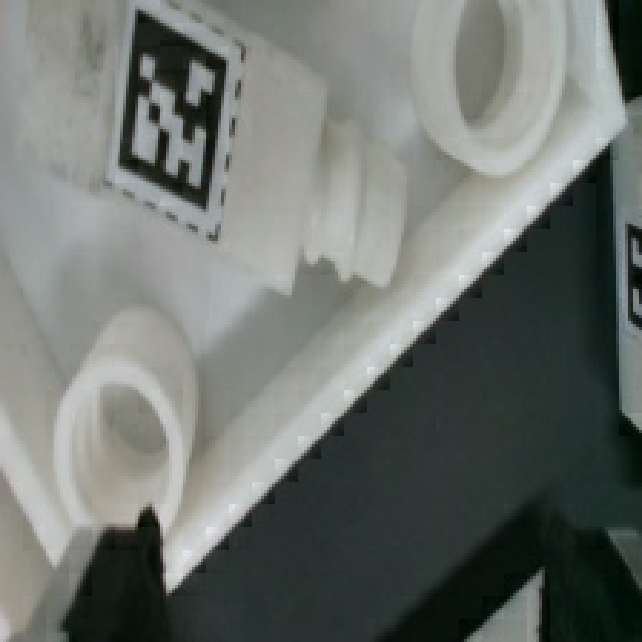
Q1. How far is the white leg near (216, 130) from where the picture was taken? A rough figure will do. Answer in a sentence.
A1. The depth of the white leg near (216, 130) is 0.10 m.

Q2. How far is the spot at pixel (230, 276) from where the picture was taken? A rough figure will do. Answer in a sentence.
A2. The depth of the spot at pixel (230, 276) is 0.14 m.

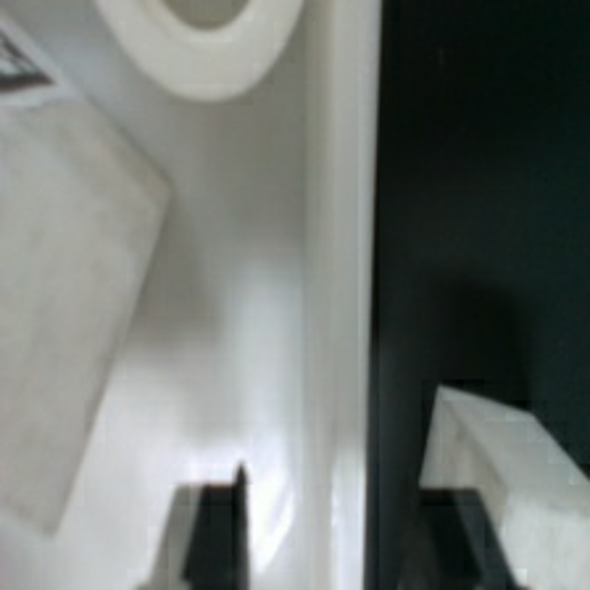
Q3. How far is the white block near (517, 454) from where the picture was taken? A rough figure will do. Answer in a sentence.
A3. The depth of the white block near (517, 454) is 0.10 m.

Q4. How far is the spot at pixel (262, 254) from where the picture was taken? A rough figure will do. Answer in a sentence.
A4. The depth of the spot at pixel (262, 254) is 0.10 m.

